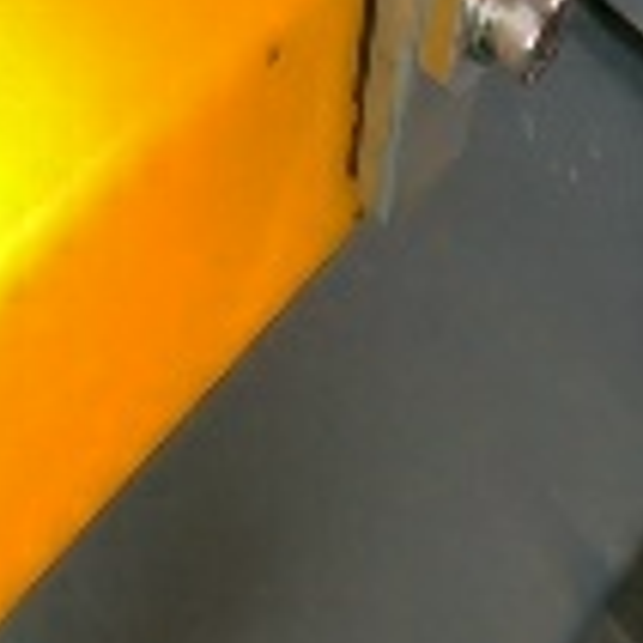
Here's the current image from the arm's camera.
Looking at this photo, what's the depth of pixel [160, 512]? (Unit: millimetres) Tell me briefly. Measured from the camera, pixel [160, 512] is 273 millimetres away.
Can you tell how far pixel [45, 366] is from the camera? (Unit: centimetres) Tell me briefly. Pixel [45, 366] sits 10.8 centimetres from the camera.
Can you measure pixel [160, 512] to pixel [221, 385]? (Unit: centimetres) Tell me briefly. The segment joining pixel [160, 512] and pixel [221, 385] has a length of 3.9 centimetres.
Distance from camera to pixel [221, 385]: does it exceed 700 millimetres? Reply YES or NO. NO
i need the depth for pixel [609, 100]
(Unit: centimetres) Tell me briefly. Measured from the camera, pixel [609, 100] is 35.7 centimetres away.
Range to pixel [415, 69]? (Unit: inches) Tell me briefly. Seen from the camera, pixel [415, 69] lies at a depth of 5.0 inches.
